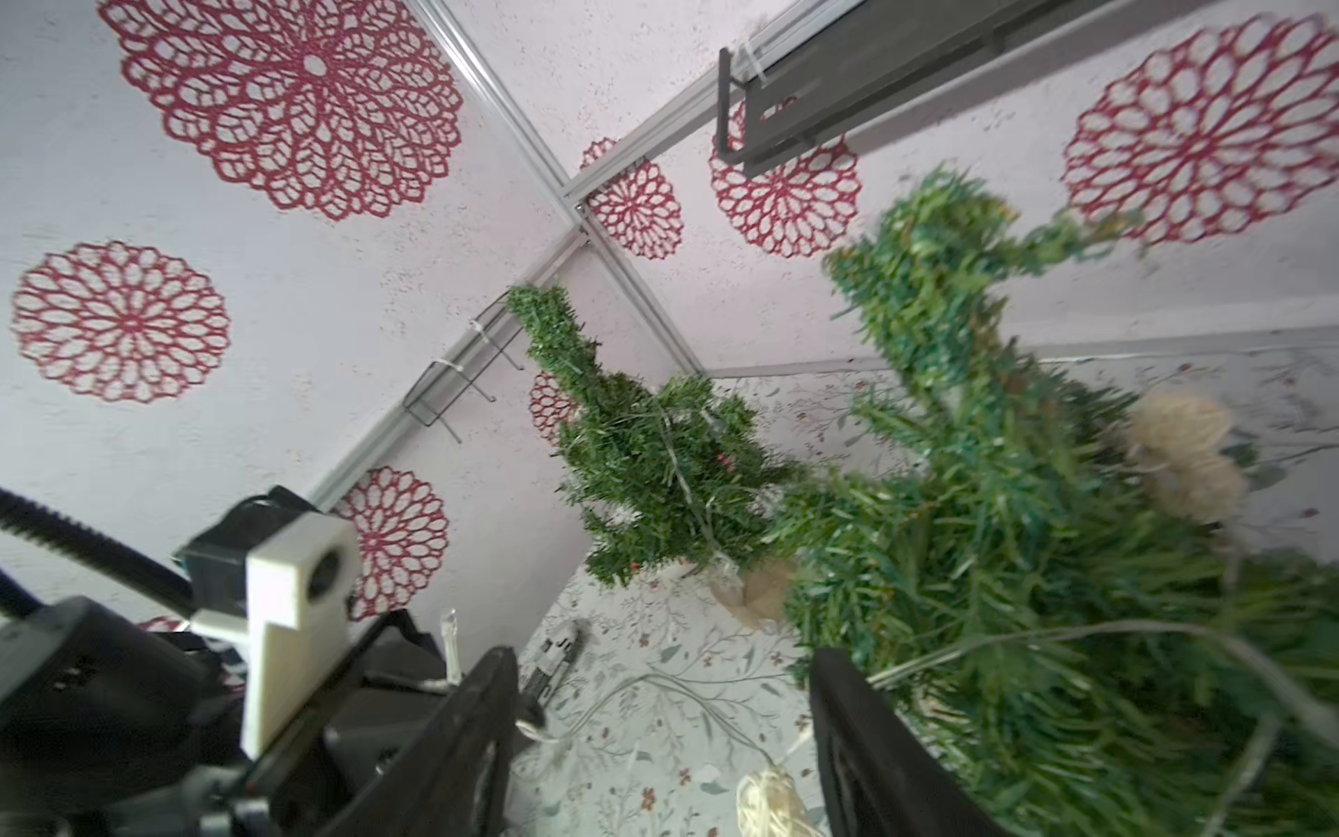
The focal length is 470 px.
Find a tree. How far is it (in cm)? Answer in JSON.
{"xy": [671, 478], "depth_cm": 39.1}
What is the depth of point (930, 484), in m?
0.186
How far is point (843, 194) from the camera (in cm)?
57.7
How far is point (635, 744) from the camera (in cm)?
52.6
